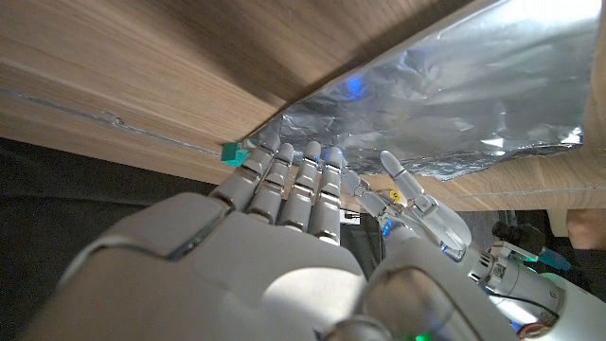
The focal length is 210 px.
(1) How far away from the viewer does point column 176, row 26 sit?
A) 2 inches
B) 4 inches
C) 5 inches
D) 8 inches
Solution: C
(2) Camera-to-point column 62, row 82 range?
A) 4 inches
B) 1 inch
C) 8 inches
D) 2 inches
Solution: C
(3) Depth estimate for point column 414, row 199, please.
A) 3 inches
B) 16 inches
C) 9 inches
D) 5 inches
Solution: C
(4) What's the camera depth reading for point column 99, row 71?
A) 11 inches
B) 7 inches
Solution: B
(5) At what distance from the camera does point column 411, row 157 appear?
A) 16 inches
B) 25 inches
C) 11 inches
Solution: C
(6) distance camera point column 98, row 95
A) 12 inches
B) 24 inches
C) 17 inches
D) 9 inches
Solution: D
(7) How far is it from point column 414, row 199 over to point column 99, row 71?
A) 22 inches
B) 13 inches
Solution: B
